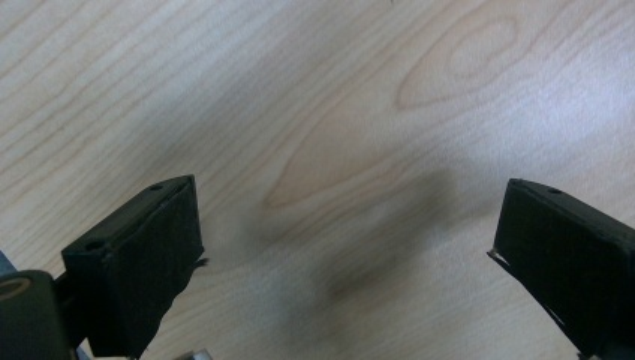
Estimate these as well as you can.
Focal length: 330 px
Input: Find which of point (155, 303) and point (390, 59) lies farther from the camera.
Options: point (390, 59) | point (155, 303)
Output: point (390, 59)
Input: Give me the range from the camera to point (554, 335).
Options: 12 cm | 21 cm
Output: 12 cm
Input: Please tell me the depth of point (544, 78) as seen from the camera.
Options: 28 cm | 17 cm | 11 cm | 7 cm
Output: 11 cm
